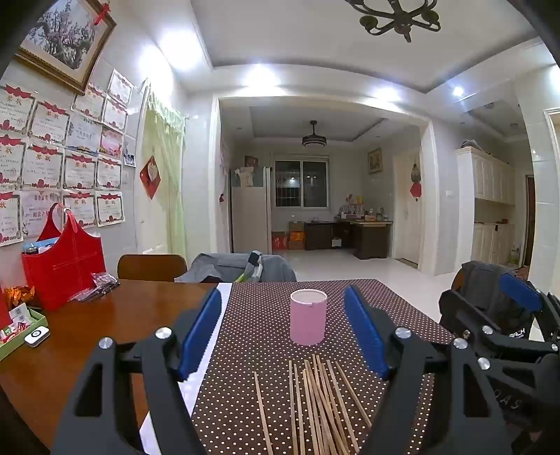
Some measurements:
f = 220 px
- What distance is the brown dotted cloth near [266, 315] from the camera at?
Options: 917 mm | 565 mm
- 565 mm
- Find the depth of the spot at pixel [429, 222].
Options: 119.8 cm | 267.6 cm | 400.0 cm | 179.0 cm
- 267.6 cm
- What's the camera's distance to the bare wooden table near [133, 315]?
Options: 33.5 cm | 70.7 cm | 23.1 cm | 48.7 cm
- 48.7 cm
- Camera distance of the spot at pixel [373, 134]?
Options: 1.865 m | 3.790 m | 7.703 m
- 3.790 m
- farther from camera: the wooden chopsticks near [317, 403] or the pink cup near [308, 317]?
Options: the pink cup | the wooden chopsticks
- the pink cup
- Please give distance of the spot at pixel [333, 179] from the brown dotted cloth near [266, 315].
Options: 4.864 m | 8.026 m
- 4.864 m
